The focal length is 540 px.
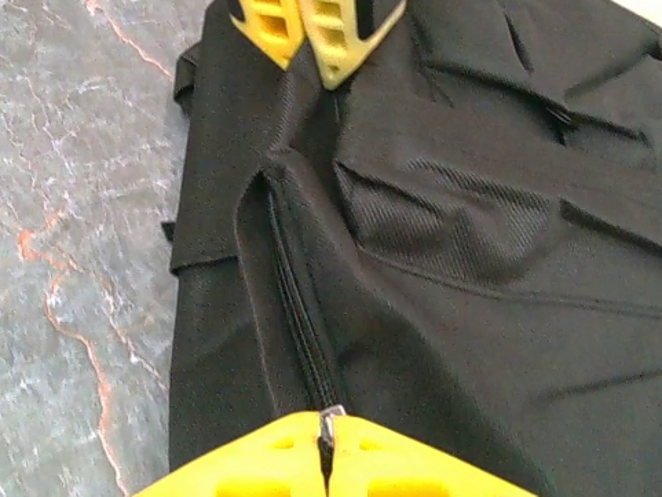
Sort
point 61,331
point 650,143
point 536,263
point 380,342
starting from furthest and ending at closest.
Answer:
1. point 650,143
2. point 61,331
3. point 536,263
4. point 380,342

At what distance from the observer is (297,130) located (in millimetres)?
163

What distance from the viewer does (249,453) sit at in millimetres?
77

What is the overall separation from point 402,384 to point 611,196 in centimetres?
11.4

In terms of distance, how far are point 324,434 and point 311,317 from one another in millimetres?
58

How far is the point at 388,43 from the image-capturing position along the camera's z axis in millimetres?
196

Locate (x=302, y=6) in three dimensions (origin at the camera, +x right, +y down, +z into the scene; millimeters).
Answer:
(-9, -77, 169)

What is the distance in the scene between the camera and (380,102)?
15.4 cm

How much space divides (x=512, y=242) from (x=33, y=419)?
17.4 centimetres

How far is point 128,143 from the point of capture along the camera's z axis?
0.882 ft

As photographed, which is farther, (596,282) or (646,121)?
(646,121)

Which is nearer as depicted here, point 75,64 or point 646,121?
point 646,121

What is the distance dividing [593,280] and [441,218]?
0.07m

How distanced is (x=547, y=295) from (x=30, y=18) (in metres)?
0.29

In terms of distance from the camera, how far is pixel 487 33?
0.21 metres

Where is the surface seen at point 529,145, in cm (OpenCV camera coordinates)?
(6.6, -3.4, 17.7)

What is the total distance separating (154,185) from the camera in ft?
0.86

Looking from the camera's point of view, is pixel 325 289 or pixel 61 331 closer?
pixel 325 289

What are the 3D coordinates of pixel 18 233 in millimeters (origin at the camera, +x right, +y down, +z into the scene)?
(-130, -6, 222)

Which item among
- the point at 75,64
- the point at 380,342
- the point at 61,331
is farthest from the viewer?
the point at 75,64

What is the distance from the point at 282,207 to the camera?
0.496 ft

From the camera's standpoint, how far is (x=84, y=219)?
23.7 cm

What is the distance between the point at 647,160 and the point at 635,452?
12.6 cm
